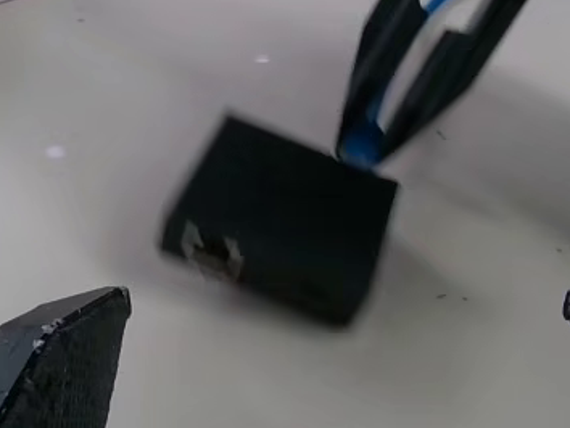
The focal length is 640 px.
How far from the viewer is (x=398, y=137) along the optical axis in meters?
0.206

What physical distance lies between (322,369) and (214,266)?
1.54 inches

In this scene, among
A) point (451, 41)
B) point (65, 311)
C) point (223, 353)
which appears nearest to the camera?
point (65, 311)

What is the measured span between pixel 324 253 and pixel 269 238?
15 millimetres

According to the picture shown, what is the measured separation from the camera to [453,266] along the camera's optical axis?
18.9 centimetres

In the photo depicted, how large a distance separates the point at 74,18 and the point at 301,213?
146 millimetres

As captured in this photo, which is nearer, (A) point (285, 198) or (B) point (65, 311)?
(B) point (65, 311)

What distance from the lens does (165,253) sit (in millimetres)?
171

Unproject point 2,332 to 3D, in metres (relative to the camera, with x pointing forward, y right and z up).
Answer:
(0.075, -0.034, -0.014)

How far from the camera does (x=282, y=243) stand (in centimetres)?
16.7

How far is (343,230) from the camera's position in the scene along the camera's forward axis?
17.4 centimetres

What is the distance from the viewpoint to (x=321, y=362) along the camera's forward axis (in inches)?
6.32

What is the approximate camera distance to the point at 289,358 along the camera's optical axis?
6.31 inches

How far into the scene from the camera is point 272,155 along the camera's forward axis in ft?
0.620

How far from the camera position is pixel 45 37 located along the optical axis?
251mm

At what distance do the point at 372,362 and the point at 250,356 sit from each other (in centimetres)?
3.2

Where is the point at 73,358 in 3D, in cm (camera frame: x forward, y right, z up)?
(7.8, -2.6, -1.8)

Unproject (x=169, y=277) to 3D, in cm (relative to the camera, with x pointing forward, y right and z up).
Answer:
(17.4, -3.1, -1.8)

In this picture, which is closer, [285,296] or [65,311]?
[65,311]

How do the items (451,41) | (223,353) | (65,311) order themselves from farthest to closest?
(451,41), (223,353), (65,311)

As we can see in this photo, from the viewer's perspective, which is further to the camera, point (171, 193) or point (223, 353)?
point (171, 193)

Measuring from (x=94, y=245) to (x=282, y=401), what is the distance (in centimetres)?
7.0

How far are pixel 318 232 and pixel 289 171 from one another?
2.3cm
